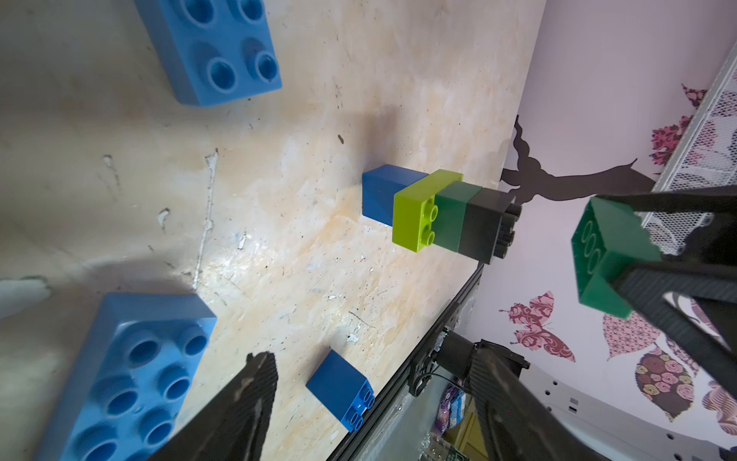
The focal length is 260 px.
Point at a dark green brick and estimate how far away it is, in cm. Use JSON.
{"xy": [451, 199], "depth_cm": 14.9}
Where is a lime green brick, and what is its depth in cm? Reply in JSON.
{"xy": [415, 208], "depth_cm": 14.5}
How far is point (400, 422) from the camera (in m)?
0.461
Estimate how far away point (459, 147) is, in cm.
33.0
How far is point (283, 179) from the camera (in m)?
0.134
